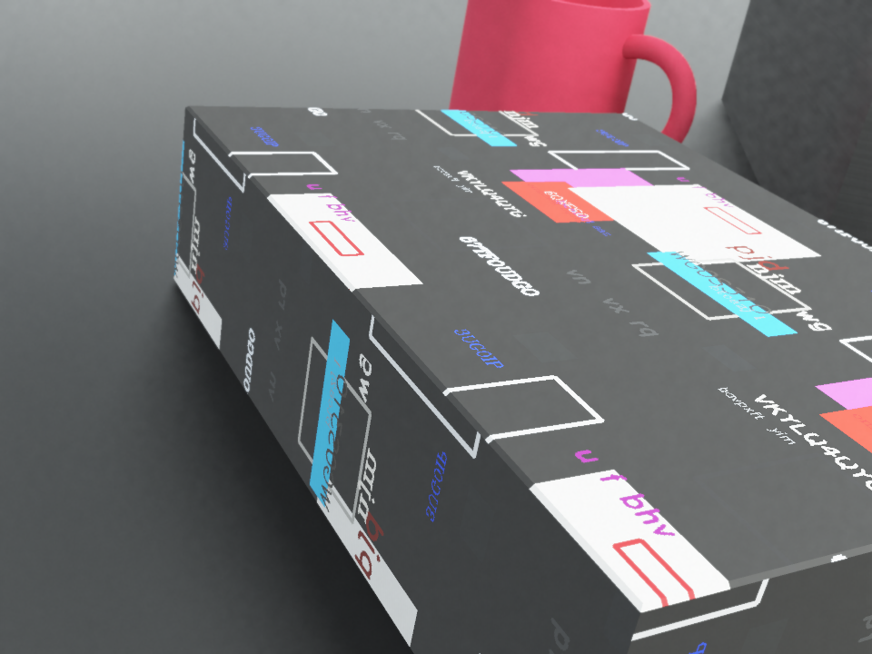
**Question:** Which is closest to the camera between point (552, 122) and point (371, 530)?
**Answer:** point (371, 530)

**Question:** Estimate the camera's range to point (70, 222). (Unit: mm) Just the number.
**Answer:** 365

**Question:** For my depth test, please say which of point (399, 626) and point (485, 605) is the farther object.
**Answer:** point (399, 626)

